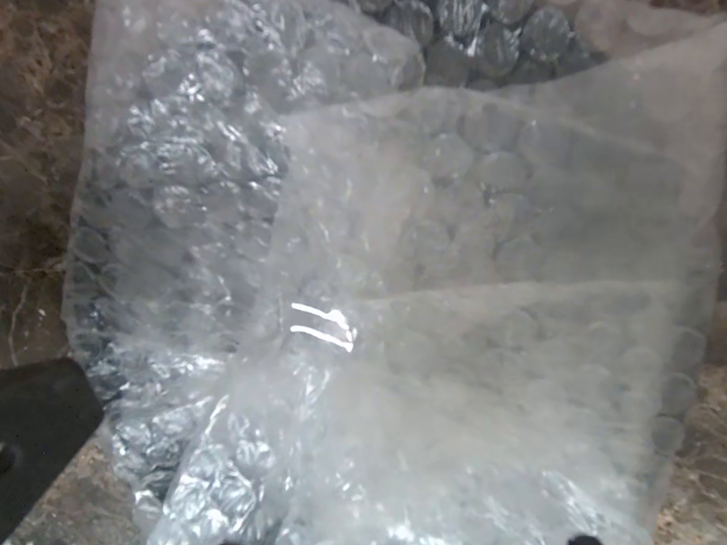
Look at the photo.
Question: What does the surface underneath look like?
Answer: It is a brown, mottled surface that looks like stone.

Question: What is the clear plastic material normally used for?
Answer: Protecting items during packing

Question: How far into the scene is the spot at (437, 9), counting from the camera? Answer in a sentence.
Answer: The picture puts the spot at (437, 9) at a depth of 10.3 cm.

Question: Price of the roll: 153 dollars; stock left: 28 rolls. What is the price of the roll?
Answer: The roll costs 153 dollars.

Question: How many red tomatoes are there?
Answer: Zero

